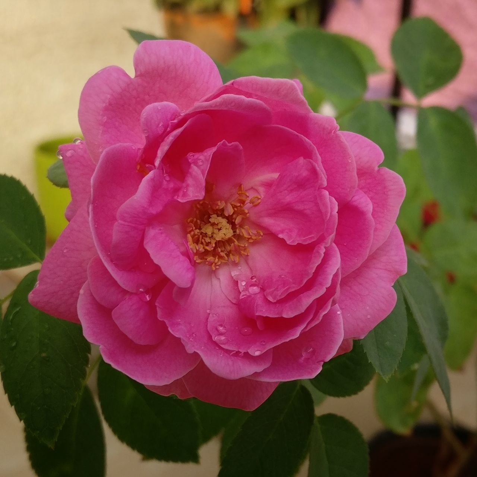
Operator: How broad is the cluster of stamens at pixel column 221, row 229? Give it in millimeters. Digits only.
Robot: 17
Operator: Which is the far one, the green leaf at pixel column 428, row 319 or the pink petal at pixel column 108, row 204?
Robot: green leaf
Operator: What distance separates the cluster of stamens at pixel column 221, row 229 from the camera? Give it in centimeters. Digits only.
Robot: 18
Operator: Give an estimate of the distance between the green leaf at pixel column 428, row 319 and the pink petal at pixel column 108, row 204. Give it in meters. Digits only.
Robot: 0.09
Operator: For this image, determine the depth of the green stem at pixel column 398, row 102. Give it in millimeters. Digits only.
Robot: 243
